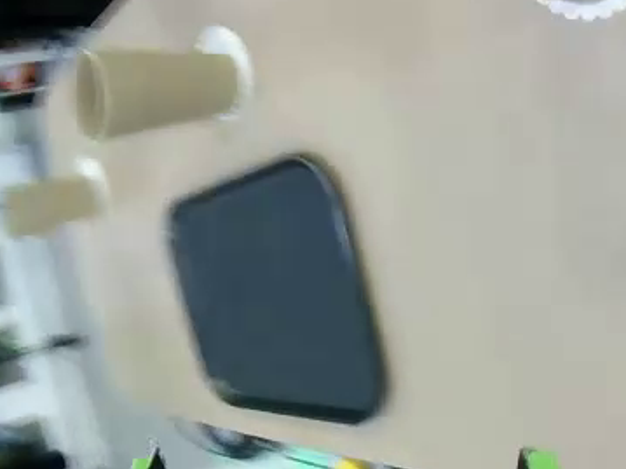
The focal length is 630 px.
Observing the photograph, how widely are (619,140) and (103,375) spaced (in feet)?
12.31

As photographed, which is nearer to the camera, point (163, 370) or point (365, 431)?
point (365, 431)

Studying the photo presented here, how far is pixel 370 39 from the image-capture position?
49.8cm

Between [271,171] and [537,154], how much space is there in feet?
0.93

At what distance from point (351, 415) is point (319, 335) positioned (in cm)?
8.5

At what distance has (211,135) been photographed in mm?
696

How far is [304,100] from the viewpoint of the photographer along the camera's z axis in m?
0.57

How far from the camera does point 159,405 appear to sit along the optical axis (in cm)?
99.2

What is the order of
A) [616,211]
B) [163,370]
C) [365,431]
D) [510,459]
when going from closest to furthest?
1. [616,211]
2. [510,459]
3. [365,431]
4. [163,370]

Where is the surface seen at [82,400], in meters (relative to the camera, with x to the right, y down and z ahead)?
(-1.568, 1.093, 3.988)

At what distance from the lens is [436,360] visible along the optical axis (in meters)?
0.51

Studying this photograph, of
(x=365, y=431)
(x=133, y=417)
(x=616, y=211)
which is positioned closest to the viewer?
(x=616, y=211)

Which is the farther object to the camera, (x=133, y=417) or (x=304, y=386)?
(x=133, y=417)

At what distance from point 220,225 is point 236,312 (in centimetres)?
10.4

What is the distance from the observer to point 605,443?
401 mm

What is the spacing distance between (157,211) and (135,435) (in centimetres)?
303.2

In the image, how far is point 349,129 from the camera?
53.7cm

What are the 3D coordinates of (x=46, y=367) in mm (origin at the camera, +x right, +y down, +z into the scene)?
(-1783, 850, 3894)

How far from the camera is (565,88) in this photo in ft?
1.25

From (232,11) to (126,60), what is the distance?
0.443 feet

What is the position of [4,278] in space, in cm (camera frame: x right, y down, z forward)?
(-205.0, 25.4, 386.1)

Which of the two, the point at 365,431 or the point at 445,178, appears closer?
the point at 445,178

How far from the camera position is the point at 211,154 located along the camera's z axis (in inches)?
27.68
